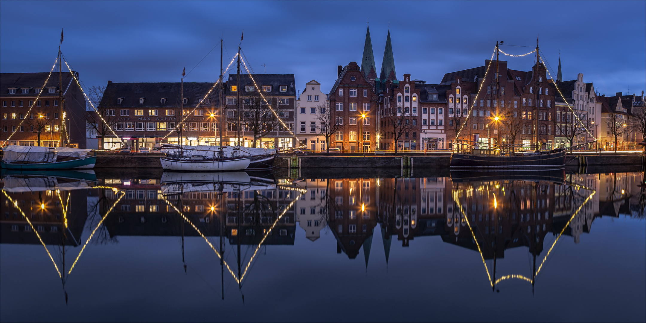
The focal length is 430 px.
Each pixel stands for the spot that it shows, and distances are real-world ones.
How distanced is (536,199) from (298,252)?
16.1 metres

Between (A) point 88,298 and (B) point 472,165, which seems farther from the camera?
(B) point 472,165

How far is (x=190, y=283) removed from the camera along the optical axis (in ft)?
31.2

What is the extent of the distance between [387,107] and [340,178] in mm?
39415

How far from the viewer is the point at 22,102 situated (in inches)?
2820

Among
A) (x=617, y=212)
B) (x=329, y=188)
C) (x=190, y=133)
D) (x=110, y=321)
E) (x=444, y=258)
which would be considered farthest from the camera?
(x=190, y=133)

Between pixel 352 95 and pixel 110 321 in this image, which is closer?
pixel 110 321

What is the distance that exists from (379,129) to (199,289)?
228 ft

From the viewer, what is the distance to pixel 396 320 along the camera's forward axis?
25.1 ft

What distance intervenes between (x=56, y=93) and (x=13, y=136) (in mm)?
9924

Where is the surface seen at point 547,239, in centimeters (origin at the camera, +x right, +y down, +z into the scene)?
(710, 247, 1374)

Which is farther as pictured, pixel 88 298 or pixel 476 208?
pixel 476 208

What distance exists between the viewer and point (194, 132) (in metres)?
72.8

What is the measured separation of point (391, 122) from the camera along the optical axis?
234ft

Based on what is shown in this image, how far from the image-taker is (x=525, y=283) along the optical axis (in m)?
9.60

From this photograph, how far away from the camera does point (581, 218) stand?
1772 cm

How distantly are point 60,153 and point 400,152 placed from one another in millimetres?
40827

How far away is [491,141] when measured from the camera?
242 feet

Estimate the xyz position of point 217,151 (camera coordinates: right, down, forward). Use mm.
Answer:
(-11628, -1102, 47750)

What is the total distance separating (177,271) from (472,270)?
7.04 meters

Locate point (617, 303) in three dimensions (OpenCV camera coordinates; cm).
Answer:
(576, 278, 849)

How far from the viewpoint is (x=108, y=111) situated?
70562 mm

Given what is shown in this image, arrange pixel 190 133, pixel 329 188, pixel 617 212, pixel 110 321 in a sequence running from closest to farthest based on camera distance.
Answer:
pixel 110 321
pixel 617 212
pixel 329 188
pixel 190 133
